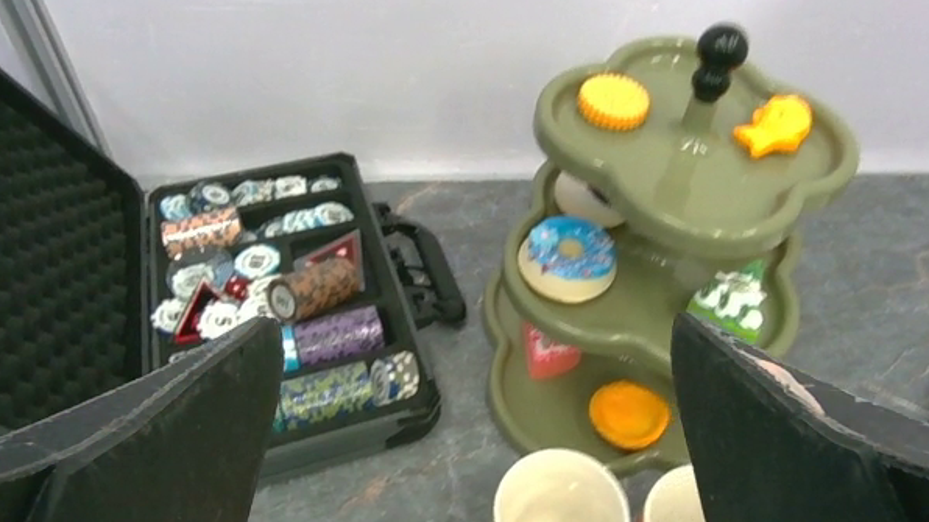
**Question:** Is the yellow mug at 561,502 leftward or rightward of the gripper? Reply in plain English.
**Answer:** Relative to the end effector, the yellow mug at 561,502 falls on the right.

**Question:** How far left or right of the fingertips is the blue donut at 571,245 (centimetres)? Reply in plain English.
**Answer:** Relative to the jaws, the side-to-side position of the blue donut at 571,245 is 6.7 centimetres right.

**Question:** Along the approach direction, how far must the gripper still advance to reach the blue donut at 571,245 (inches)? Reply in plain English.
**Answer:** The approach-axis offset between the TCP and the blue donut at 571,245 is 9.0 inches.

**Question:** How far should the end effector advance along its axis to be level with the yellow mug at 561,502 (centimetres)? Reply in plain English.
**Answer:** Only counting the approach direction, the yellow mug at 561,502 is forward of the fingertip plane by 7.1 centimetres.

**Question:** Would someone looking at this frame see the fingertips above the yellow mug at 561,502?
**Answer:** Yes.

